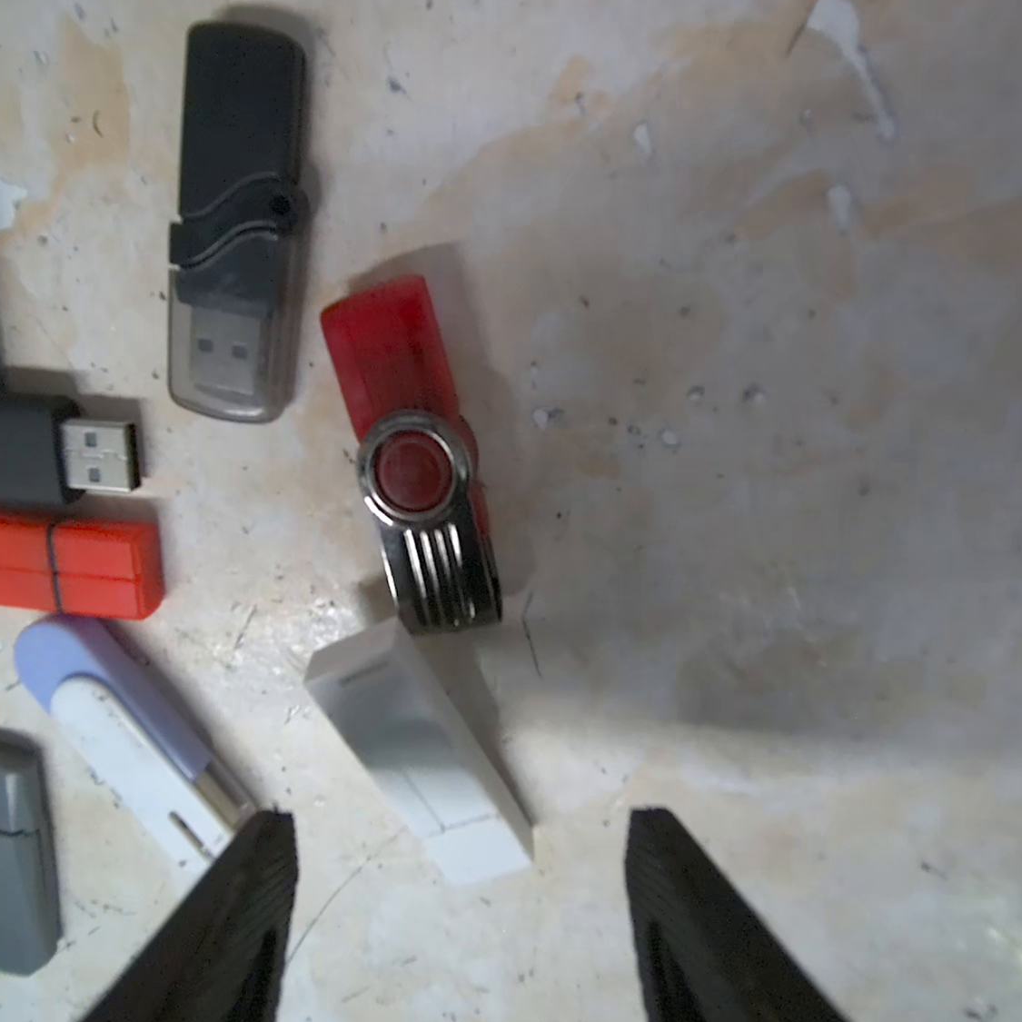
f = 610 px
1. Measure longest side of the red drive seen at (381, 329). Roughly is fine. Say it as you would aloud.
Five centimetres
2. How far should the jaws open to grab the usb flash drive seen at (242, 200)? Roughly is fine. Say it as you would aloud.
Two centimetres
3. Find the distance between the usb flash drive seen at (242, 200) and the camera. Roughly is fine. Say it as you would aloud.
Nine centimetres
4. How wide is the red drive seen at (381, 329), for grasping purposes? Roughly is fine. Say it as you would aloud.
Two centimetres
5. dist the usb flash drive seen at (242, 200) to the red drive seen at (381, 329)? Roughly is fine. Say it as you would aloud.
Three centimetres
